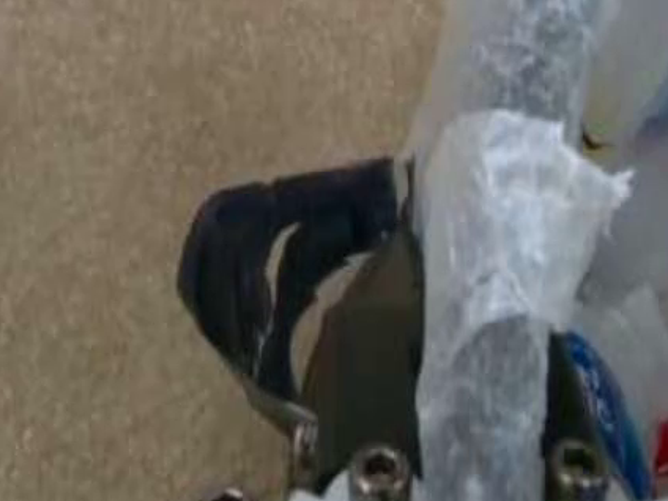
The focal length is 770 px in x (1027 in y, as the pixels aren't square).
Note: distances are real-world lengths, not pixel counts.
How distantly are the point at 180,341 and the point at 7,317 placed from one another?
79 millimetres

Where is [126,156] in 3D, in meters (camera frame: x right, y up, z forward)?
(-0.104, 0.035, 0.394)

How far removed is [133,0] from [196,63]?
0.042 metres

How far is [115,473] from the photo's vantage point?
0.351 metres

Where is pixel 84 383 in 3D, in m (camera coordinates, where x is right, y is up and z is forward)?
(-0.116, -0.047, 0.359)

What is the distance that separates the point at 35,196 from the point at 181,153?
0.239ft

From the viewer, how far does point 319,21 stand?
1.451 ft

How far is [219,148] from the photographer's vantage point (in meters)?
0.408

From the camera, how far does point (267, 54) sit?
0.428 meters

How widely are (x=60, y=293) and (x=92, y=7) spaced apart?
0.118 metres

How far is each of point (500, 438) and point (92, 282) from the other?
309mm

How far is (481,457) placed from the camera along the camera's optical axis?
0.095m

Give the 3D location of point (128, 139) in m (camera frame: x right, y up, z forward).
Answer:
(-0.104, 0.042, 0.397)

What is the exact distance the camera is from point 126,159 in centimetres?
39.3

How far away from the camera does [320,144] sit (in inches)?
16.60

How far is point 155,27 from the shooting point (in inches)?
16.35

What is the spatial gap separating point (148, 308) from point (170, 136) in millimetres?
70

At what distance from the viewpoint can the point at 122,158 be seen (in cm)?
39.3
